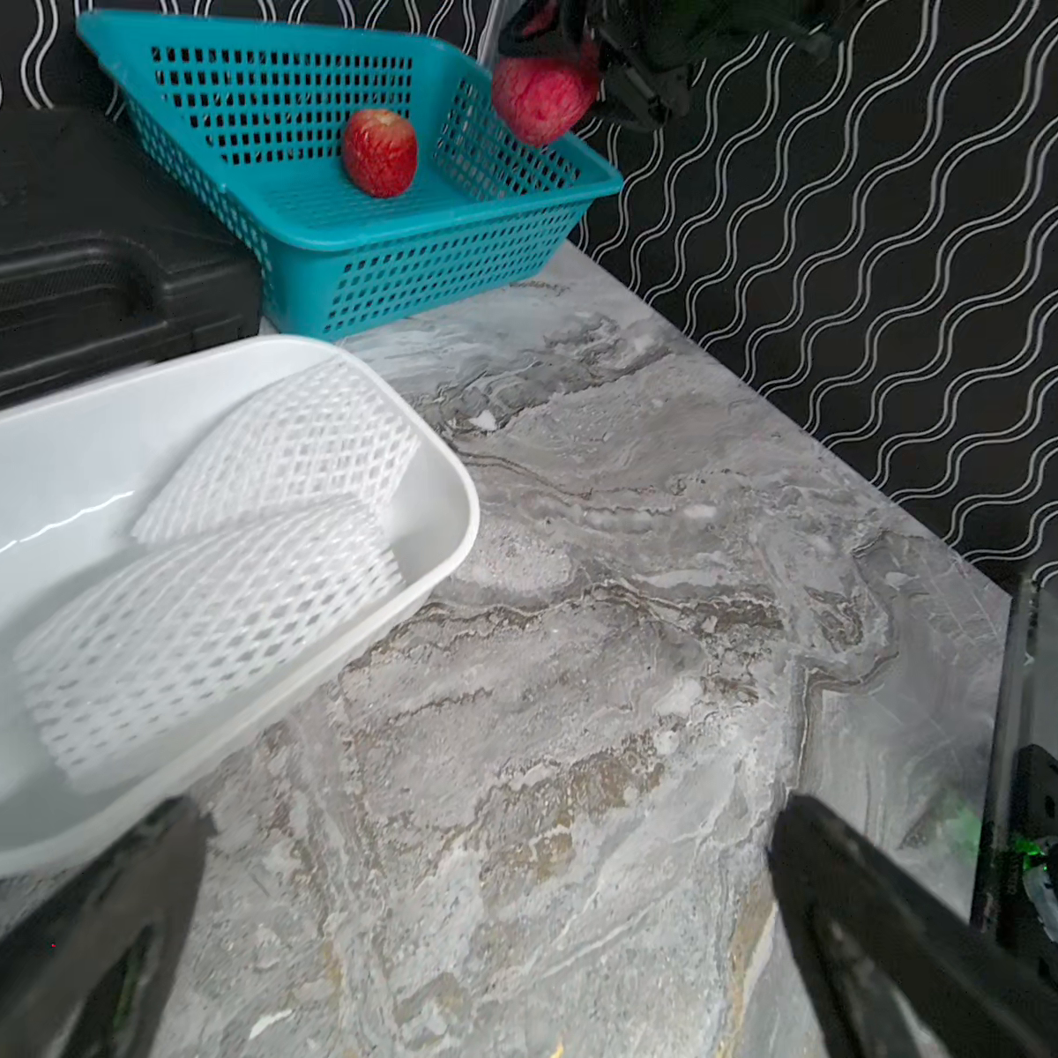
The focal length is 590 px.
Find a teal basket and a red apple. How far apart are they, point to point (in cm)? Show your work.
Teal basket: at (245, 97), depth: about 48.7 cm
Red apple: at (380, 145), depth: about 53.1 cm
Difference in the image plane: about 10.3 cm
Depth difference = 53.1 - 48.7 = 4.4 cm
Distance = sqrt(difference in the image plane^2 + depth difference^2) = sqrt(10.3^2 + 4.4^2) = 11.2 cm
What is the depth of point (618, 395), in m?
0.513
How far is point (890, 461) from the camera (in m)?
0.588
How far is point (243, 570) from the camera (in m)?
0.226
